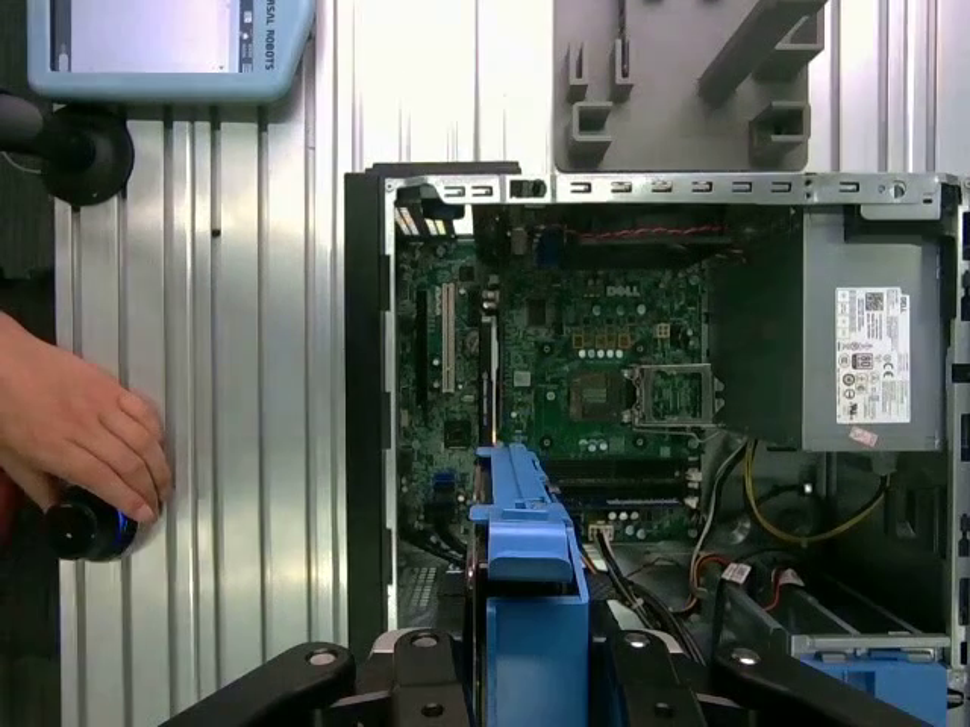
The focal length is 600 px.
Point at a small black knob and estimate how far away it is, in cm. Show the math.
Pixel: (85, 529)
Endpoints: (49, 509), (121, 554)
Size in pixels = sqrt((121 - 49)^2 + (554 - 509)^2) = 85 px
True size: about 6.3 cm
Depth = focal length * true size / size in pixels = 600 * 6.3 / 85 = 44.5 cm
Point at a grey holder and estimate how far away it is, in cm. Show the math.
Pixel: (675, 84)
Endpoints: (555, 85), (807, 85)
Size in pixels = 807 - 555 = 252 px
True size: about 20.8 cm
Depth = focal length * true size / size in pixels = 600 * 20.8 / 252 = 49.5 cm
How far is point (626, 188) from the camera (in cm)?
32.6
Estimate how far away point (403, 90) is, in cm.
50.0
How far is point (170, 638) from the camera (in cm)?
51.3
